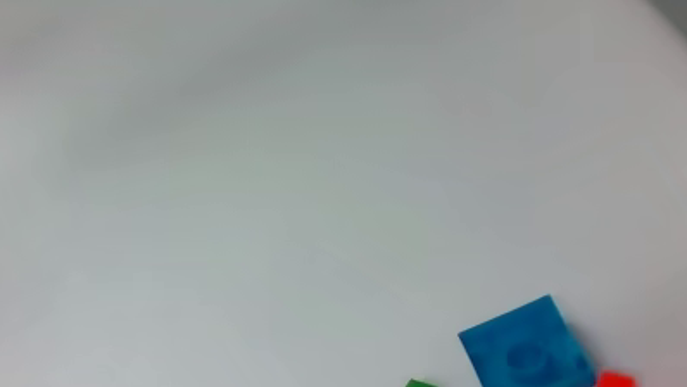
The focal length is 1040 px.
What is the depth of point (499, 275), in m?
0.36
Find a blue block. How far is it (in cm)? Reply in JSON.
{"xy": [527, 356], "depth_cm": 32.4}
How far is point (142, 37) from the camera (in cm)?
55.1
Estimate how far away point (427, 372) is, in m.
0.35
